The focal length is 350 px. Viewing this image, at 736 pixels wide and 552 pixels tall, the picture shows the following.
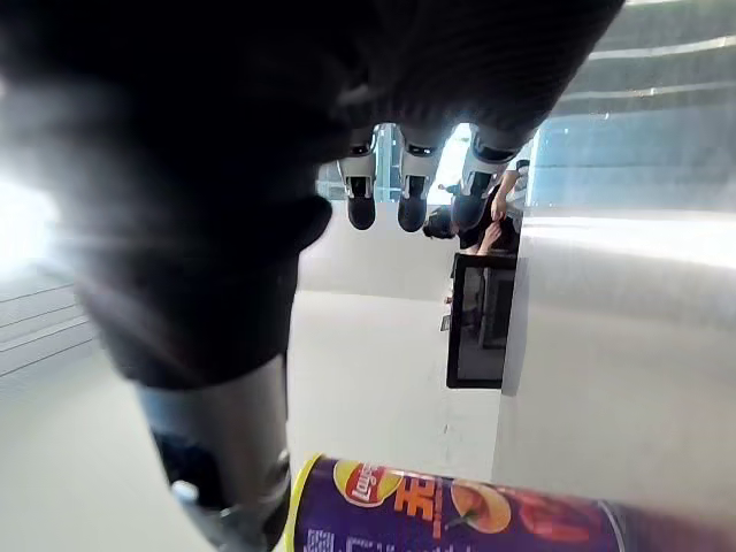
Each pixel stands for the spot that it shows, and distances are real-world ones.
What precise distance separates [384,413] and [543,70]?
112.0cm

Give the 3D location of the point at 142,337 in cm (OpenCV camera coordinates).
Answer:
(-3.8, 0.8, 6.2)

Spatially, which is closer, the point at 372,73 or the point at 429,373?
the point at 372,73

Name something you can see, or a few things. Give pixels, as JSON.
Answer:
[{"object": "can", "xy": [459, 512]}]

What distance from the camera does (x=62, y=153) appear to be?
47mm

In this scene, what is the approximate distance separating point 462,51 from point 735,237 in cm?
17.9

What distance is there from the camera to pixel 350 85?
6.1cm

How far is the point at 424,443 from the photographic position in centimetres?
100.4

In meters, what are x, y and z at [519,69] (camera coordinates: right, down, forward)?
(0.035, -0.047, 0.075)

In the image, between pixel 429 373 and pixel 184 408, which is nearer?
pixel 184 408

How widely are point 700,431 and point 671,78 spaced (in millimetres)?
206

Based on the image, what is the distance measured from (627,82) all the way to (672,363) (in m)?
0.206

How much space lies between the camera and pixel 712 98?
6.95 inches

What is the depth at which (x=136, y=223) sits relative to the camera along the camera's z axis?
52 millimetres

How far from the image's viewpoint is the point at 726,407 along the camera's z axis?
0.159 meters

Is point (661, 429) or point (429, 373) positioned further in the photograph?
point (429, 373)

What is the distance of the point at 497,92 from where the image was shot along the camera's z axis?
0.080m

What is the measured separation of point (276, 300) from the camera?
0.068 meters
